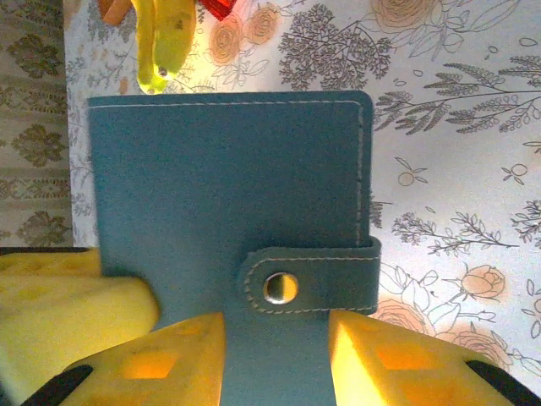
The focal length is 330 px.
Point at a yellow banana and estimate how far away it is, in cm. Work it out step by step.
Pixel: (175, 14)
Edges: (154, 39), (192, 39)
Apparent size = 192 − 154 = 38 px
Real size ≈ 3.1 cm
Depth = focal length × real size ÷ apparent size = 330 × 3.1 ÷ 38 = 26.9 cm
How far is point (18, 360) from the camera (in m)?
0.074
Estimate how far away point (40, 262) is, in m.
0.110
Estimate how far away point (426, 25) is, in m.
0.175
